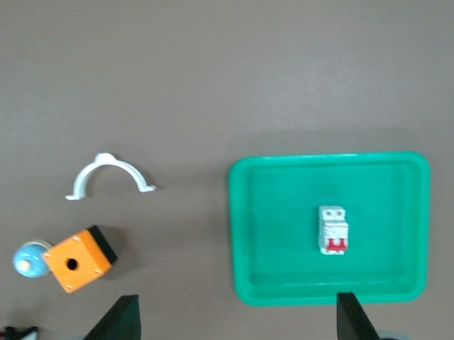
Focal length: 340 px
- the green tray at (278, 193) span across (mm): 332
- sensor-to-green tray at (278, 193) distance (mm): 588
